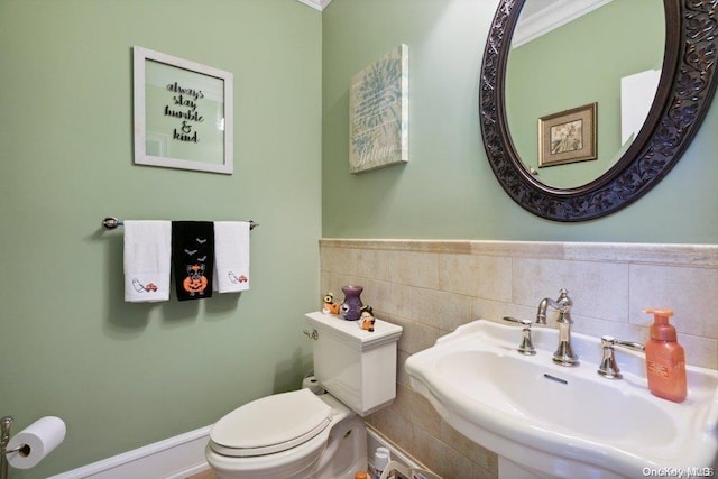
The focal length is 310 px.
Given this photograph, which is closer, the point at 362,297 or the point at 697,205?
the point at 697,205

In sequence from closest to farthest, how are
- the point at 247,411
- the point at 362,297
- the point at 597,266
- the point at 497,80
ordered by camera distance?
the point at 597,266 → the point at 497,80 → the point at 247,411 → the point at 362,297

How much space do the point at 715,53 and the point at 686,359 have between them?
69 cm

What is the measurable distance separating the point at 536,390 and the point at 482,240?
19.0 inches

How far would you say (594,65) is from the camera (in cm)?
86

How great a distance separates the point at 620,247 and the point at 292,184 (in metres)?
1.53

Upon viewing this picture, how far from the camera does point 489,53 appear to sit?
107cm

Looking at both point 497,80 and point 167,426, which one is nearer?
point 497,80

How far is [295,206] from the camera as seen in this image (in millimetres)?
1854

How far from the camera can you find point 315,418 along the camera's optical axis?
1211mm

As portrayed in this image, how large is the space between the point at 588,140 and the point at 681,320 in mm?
498

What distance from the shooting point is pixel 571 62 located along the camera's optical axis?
2.98 ft

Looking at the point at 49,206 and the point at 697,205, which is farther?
the point at 49,206

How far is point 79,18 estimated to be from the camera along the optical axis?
1.28 metres

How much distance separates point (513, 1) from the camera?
1014mm

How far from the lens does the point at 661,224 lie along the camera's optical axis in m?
0.75

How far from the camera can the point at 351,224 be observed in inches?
67.6

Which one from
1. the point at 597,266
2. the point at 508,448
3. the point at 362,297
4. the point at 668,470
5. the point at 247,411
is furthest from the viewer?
the point at 362,297

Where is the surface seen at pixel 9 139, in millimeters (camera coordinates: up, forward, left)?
(377, 1171, 1319)

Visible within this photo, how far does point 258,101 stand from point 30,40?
34.7 inches

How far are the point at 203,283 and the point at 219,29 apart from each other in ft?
4.24

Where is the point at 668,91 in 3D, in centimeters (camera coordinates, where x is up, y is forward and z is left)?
(35, 73, -73)

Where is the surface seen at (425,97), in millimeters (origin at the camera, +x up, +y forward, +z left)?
(597, 1300, -280)
